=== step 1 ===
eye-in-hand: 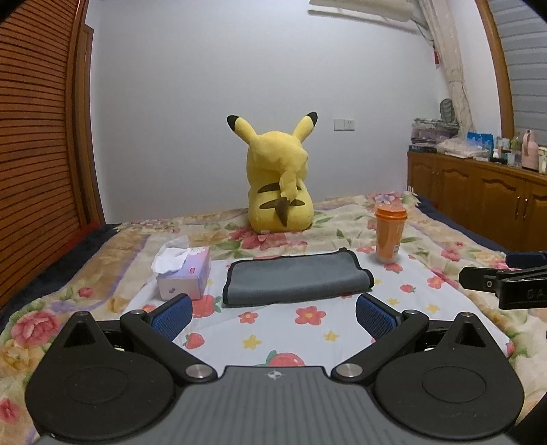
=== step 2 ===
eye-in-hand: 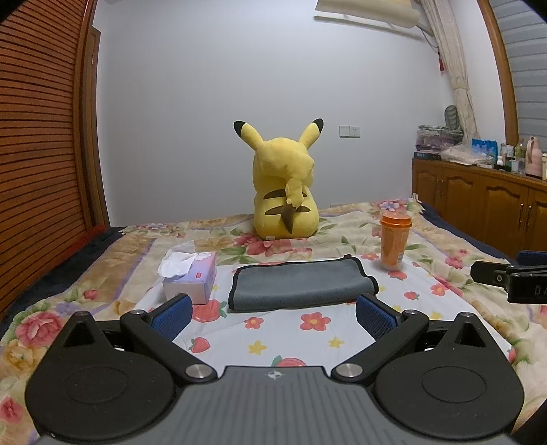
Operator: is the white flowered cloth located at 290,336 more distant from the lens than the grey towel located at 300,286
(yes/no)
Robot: No.
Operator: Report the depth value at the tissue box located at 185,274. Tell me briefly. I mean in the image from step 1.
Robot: Maybe 48.3 cm.
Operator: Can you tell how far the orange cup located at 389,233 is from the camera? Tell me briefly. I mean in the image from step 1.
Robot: 57.1 cm or so.
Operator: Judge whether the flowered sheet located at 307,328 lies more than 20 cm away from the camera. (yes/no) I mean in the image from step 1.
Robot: Yes.
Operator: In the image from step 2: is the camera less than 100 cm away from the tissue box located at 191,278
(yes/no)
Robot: Yes.
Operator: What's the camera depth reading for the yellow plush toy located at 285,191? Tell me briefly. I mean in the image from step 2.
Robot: Roughly 86.9 cm.
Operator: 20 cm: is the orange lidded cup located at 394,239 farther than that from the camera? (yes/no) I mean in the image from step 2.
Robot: Yes.
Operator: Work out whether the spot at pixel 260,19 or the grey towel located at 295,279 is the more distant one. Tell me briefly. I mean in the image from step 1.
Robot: That's the spot at pixel 260,19.
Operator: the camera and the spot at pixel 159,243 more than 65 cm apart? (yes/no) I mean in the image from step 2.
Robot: Yes.
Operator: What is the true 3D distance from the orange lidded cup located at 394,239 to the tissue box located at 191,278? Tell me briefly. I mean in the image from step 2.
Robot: Just about 47.0 cm.
